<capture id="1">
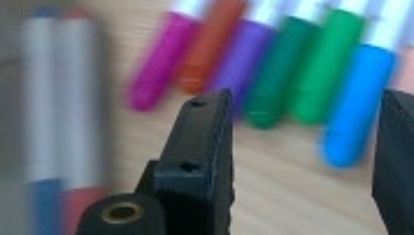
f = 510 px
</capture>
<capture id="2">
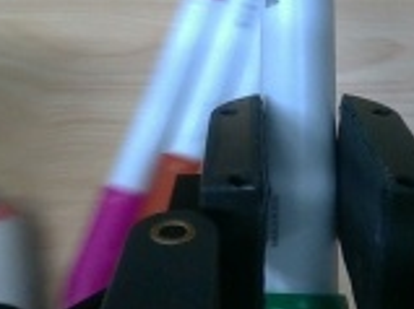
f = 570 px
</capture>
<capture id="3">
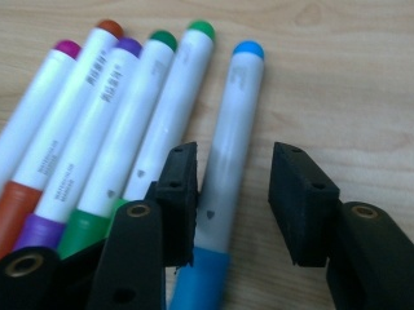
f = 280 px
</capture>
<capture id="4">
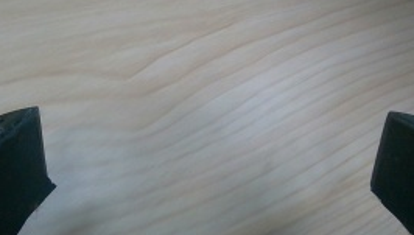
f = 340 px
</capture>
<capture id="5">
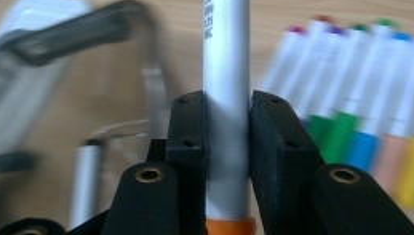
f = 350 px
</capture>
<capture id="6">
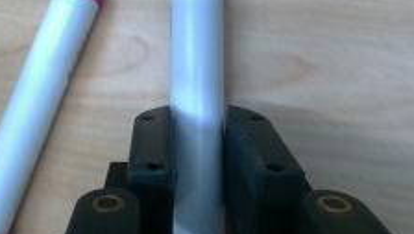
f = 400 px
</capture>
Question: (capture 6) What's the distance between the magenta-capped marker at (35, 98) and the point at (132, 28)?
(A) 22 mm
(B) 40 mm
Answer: (B)

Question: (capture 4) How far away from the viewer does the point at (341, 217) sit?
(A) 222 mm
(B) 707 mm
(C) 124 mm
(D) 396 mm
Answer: (C)

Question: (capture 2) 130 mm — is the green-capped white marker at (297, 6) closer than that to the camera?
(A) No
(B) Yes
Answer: (B)

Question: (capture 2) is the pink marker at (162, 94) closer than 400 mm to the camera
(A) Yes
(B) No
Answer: (A)

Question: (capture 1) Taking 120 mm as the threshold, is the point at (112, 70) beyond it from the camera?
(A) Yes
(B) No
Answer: (A)

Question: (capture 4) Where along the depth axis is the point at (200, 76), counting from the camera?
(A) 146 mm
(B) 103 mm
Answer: (A)

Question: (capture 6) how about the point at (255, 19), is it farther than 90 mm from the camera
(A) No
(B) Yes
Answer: (B)

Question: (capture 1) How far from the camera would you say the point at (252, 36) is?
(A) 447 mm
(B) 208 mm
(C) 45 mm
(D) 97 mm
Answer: (B)

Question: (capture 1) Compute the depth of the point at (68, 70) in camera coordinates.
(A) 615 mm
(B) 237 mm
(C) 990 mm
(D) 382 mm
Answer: (B)

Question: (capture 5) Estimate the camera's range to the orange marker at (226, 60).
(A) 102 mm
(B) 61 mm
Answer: (A)

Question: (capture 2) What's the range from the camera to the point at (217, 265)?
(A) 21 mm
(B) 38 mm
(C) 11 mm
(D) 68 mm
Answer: (D)

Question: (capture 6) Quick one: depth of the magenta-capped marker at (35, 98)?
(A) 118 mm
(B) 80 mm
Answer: (A)

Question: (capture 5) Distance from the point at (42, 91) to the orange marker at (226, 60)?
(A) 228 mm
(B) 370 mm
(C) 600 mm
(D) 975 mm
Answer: (B)

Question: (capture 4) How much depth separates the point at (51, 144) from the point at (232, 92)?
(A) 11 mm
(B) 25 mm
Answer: (B)

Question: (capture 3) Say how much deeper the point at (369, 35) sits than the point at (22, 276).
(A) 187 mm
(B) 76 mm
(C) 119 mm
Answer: (B)

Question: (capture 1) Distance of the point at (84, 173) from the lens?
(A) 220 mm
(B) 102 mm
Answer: (A)

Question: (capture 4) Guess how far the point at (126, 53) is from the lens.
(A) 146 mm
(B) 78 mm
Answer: (A)

